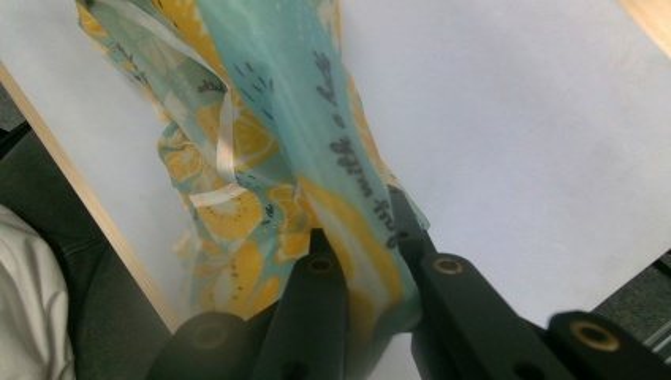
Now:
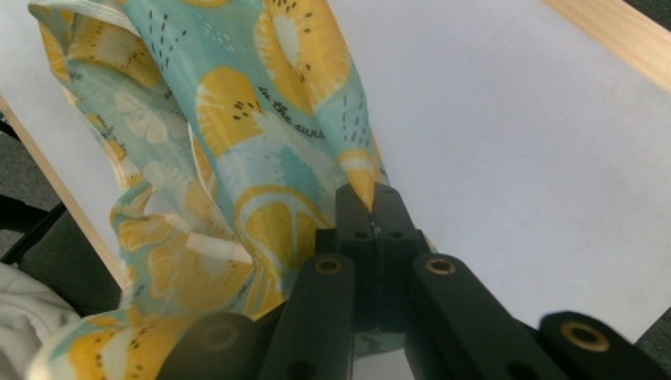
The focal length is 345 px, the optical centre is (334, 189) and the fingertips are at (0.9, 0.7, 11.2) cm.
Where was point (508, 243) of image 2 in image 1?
[495, 202]
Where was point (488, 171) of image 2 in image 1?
[485, 129]
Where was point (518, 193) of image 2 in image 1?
[512, 154]
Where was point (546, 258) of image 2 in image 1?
[530, 221]
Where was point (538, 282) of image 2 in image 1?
[519, 242]
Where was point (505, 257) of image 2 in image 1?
[490, 215]
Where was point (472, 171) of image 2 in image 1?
[469, 127]
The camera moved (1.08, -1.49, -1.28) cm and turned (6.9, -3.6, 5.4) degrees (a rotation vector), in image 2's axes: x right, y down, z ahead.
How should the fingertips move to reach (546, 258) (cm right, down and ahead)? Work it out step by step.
Match in image 1: (530, 221)
Lens distortion: small
Corrected for the turn = (530, 221) rotated by (-6.9, 3.6, -5.4) degrees = (568, 245)
Parallax in x = 568 − 546 = 22 px
Pixels from centre = 568 − 334 = 234 px
Depth = (focal length × move right − pixels from centre × move ahead) ÷ parallax = (345 × 1.08 − 234 × (-1.28)) ÷ 22 = (372.6 − (-299.52)) ÷ 22 = 672.12 ÷ 22 = 30.6 cm
Right of the camera ≈ 19.0 cm
Down from the camera ≈ 6.2 cm
Offset = (right, down, depth) − fingertips = (19.0, 6.2, 30.6) − (0.9, 0.7, 11.2) = (18.1, 5.5, 19.4) cm
If I closed now, would that point be between the fingertips? no
